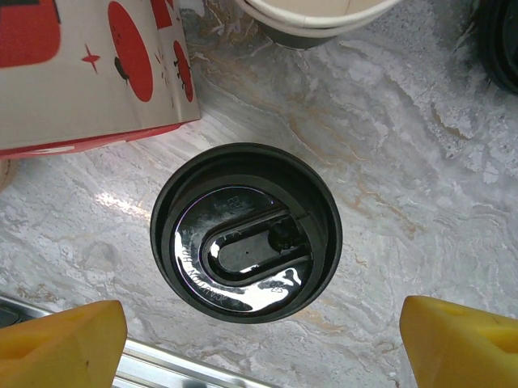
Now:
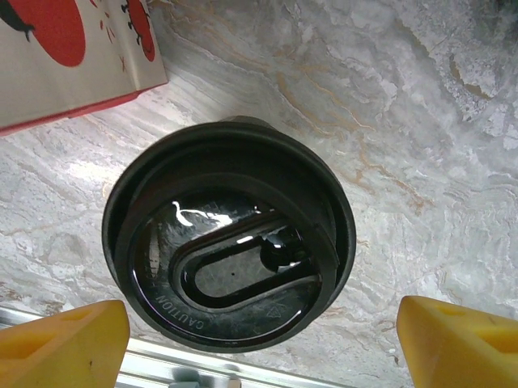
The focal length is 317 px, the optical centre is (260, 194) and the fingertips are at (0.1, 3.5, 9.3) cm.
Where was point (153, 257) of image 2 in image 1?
[189, 237]
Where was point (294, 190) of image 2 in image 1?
[293, 190]
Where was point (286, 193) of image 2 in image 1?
[287, 191]
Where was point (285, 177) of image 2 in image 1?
[287, 181]
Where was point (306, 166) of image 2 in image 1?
[305, 176]
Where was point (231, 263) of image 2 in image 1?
[246, 243]
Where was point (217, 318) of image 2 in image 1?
[232, 291]
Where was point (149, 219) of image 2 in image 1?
[189, 207]
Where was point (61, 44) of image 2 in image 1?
[141, 87]
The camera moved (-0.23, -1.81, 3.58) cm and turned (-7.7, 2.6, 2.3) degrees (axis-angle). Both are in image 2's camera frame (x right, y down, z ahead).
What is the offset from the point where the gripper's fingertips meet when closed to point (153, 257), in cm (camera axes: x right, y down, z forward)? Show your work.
Same point in image 1: (189, 237)
Lens distortion: small
Without the rotation = (189, 237) rotated by (7.7, -2.6, -2.3) degrees = (175, 197)
Parallax in y = 197 − 257 = -60 px
Pixels from centre = 197 − 194 = 3 px
Depth = (focal length × move down − pixels from centre × move ahead) ÷ parallax = (317 × (-1.81) − 3 × 3.58) ÷ (-60) = (-573.77 − 10.74) ÷ (-60) = -584.51 ÷ (-60) = 9.7 cm
Right of the camera = (x − centre x) × depth ÷ focal length = (153 − 260) × 9.7 ÷ 317 = -3.3 cm
Down from the camera = (y − centre y) × depth ÷ focal length = (257 − 194) × 9.7 ÷ 317 = 1.9 cm
Offset = (right, down, depth) − fingertips = (-3.3, 1.9, 9.7) − (0.1, 3.5, 9.3) = (-3.4, -1.6, 0.4) cm
Would closing now pinch that exact spot? maybe
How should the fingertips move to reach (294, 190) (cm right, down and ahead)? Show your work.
Same point in image 1: (293, 190)
Lens distortion: small
Without the rotation = (293, 190) rotated by (7.7, -2.6, -2.3) degrees = (278, 146)
Parallax in y = 146 − 190 = -44 px
Pixels from centre = 146 − 194 = -48 px
Depth = (focal length × move down − pixels from centre × move ahead) ÷ parallax = (317 × (-1.81) − (-48) × 3.58) ÷ (-44) = (-573.77 − (-171.84)) ÷ (-44) = -401.93 ÷ (-44) = 9.1 cm
Right of the camera = (x − centre x) × depth ÷ focal length = (294 − 260) × 9.1 ÷ 317 = 1.0 cm
Down from the camera = (y − centre y) × depth ÷ focal length = (190 − 194) × 9.1 ÷ 317 = -0.1 cm
Offset = (right, down, depth) − fingertips = (1.0, -0.1, 9.1) − (0.1, 3.5, 9.3) = (0.9, -3.6, -0.2) cm
Would closing now pinch that exact spot? no
